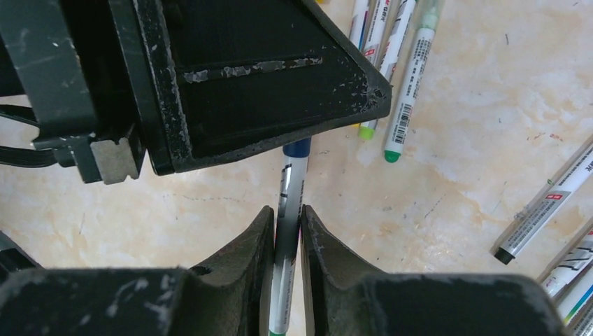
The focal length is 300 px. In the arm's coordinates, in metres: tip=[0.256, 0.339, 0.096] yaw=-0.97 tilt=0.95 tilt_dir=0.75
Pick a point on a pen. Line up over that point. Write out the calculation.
Pen: pixel (297, 150)
Where the gripper would land: (288, 211)
Gap right in the picture ~ 0.007 m
Gap up in the picture ~ 0.028 m
Picture right, in the arm's axes = (cos(yaw), sin(yaw)) = (cos(-0.97), sin(-0.97)) = (0.565, -0.825)
Picture up, in the arm's axes = (-sin(yaw), cos(yaw)) = (0.825, 0.565)
Move = gap right * picture right + gap up * picture up = 0.007 * (0.565, -0.825) + 0.028 * (0.825, 0.565) = (0.027, 0.010) m
New position = tip + move = (0.256, 0.339) + (0.027, 0.010) = (0.283, 0.349) m
Length of the move = sqrt(0.027**2 + 0.010**2) = 0.029 m
Lined up already (within 0.02 m)? 0.029 >= 0.02, so no
